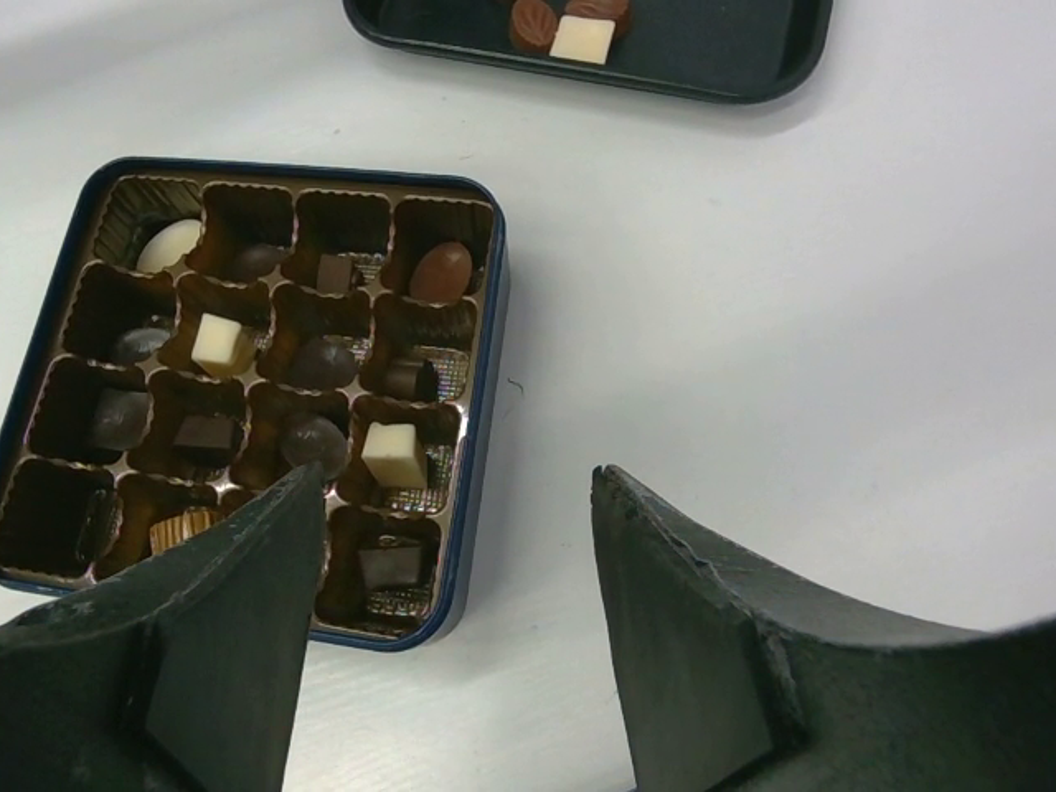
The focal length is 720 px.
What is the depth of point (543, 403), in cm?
31.5
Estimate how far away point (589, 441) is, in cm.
30.8
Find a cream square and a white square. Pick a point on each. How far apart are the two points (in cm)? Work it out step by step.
Cream square: pixel (596, 40), depth ≈ 34.7 cm
White square: pixel (391, 452), depth ≈ 27.4 cm
Difference in the image plane ≈ 21.7 cm
Depth difference = 34.7 - 27.4 = 7.3 cm
Total distance = sqrt(difference in the image plane^2 + depth difference^2) = sqrt(21.7^2 + 7.3^2) = 22.9 cm
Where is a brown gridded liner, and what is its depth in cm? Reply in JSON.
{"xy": [66, 532], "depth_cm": 29.1}
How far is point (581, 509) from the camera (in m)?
0.300
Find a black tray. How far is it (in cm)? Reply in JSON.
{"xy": [711, 50], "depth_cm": 35.7}
